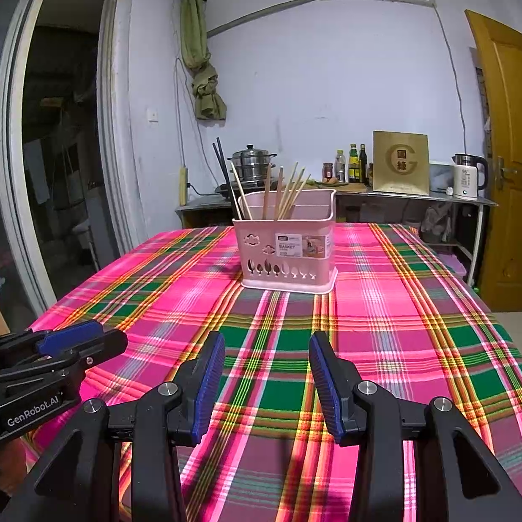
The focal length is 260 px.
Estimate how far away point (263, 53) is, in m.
1.33
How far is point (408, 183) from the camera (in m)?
1.08
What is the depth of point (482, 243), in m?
1.08
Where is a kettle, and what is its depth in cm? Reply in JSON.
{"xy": [467, 187], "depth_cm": 95.5}
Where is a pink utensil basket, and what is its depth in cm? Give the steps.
Location: (288, 254)
Edges: (237, 243), (333, 241)
Span in the image = √((333 - 237)² + (243 - 241)²) = 96 px
True span ≈ 14.3 cm
Depth = focal length × true span / span in the image = 260 × 14.3 / 96 = 38.7 cm
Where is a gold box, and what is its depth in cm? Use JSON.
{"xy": [399, 154], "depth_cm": 102.7}
